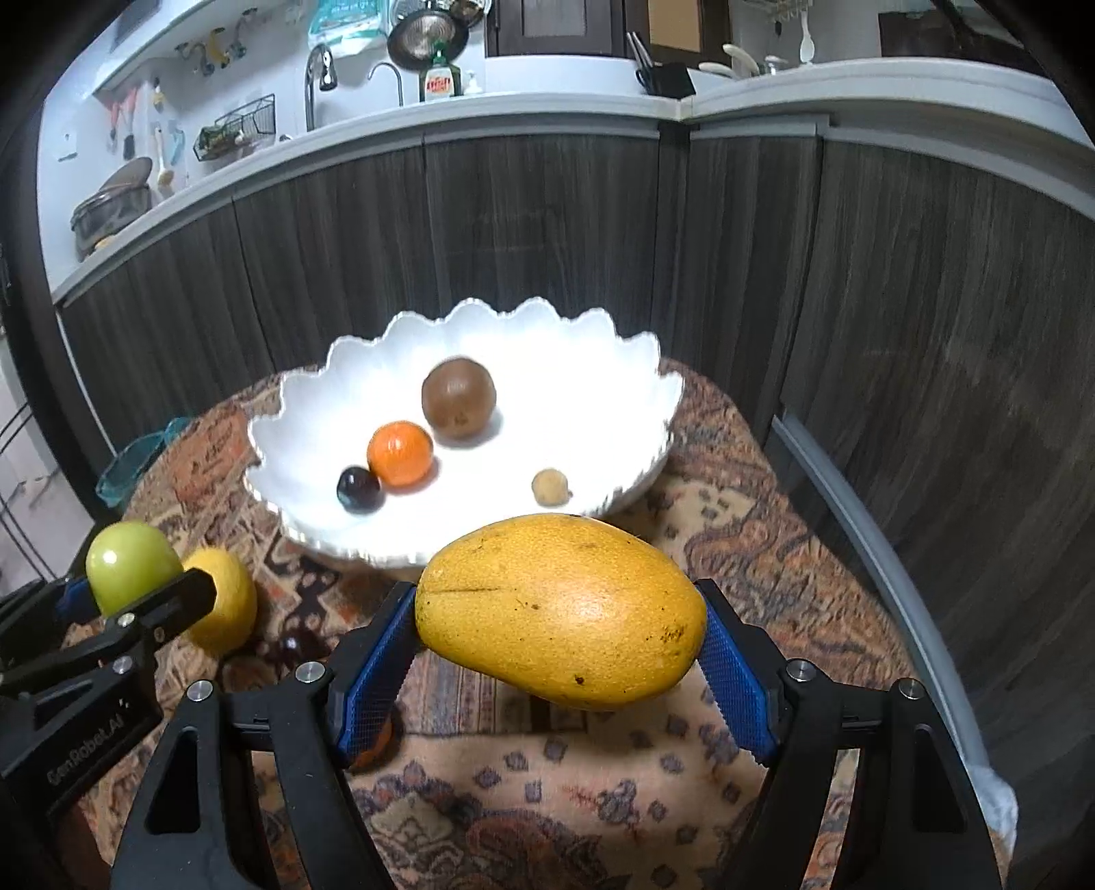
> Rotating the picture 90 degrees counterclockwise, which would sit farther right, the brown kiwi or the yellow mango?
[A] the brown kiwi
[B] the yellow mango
B
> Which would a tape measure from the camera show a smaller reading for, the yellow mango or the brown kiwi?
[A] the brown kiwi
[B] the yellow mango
B
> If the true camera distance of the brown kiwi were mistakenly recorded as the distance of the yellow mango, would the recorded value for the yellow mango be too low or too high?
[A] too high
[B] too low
A
